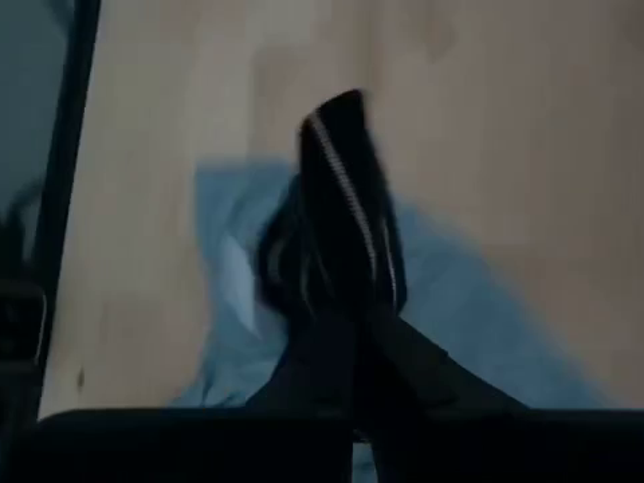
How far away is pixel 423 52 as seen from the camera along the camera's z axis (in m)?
0.29

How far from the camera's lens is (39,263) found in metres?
0.28

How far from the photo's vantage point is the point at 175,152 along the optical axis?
11.58 inches

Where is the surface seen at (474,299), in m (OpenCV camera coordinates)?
(0.086, 0.033, 0.248)

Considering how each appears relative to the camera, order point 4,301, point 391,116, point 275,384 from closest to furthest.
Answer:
point 275,384, point 4,301, point 391,116

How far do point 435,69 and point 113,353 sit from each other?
27.5 cm

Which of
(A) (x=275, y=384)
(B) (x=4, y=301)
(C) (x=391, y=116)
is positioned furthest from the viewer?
(C) (x=391, y=116)

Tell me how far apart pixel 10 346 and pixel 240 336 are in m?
0.13

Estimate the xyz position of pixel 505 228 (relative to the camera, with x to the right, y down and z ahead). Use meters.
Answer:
(0.107, -0.007, 0.258)

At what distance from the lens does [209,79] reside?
0.31 metres

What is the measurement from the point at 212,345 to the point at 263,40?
0.21 metres

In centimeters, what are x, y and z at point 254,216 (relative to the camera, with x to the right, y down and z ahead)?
(-4.3, -1.6, 27.2)

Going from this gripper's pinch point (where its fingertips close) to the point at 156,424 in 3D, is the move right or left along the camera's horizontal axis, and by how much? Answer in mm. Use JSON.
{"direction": "left", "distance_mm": 21}

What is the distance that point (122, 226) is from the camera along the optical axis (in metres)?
0.28

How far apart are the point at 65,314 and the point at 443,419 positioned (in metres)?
0.28

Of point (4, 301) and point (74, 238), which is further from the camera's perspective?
point (74, 238)

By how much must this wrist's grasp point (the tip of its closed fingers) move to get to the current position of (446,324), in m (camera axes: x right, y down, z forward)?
(0.062, 0.027, 0.136)

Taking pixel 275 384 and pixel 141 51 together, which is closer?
pixel 275 384

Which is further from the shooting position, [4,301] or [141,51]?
[141,51]

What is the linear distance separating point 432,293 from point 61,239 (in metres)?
0.24

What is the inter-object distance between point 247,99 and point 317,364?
0.26 metres

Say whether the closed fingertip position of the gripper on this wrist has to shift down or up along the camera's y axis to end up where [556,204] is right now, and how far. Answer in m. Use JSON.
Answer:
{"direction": "up", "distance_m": 0.041}

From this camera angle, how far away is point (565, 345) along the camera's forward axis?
0.24 meters

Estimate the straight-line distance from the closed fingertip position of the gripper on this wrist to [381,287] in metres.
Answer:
0.01

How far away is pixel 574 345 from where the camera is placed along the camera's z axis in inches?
9.37

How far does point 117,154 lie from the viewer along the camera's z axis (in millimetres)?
299

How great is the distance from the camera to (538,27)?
11.40 inches
